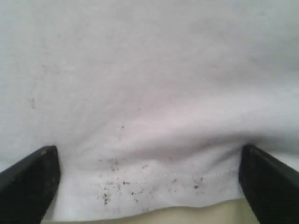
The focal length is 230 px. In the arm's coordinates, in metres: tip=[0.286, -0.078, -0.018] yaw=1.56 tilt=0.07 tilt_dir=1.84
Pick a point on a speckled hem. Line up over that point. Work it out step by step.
Speckled hem: at (149, 182)
Going straight down, the gripper lands at: (152, 162)
Gap right in the image ~ -0.002 m
Gap up in the image ~ -0.009 m
Image right, in the arm's axes = (cos(yaw), sin(yaw)) = (cos(1.56), sin(1.56)) = (0.011, 1.000)
Image up, in the arm's axes = (-sin(yaw), cos(yaw)) = (-1.000, 0.011)
Move = gap right * image right + gap up * image up = -0.002 * (0.011, 1.000) + (-0.009) * (-1.000, 0.011) = (0.009, -0.002) m
New position = tip + move = (0.286, -0.078) + (0.009, -0.002) = (0.295, -0.080) m
Distance to move = sqrt(0.009**2 + (-0.002)**2) = 0.009 m
Already lined up (within 0.02 m)? 0.009 < 0.02, so yes
